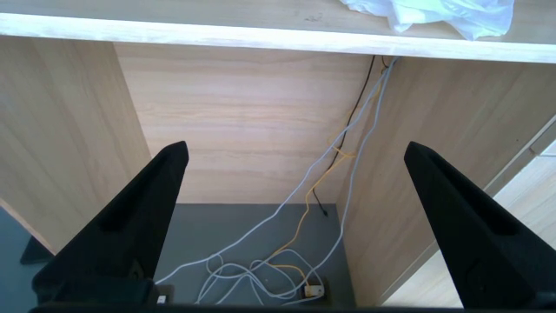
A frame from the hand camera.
How far into the scene is the surface at (297, 195), counting from the camera? Answer: about 1256 mm
Could you estimate how far the surface at (359, 271) is from the camera? Answer: about 1043 mm
I'd like the distance from the camera to the surface at (363, 229). Answer: about 1001 mm
How far away does the surface at (380, 198) sit from the point where this was shot? Answer: about 888 mm
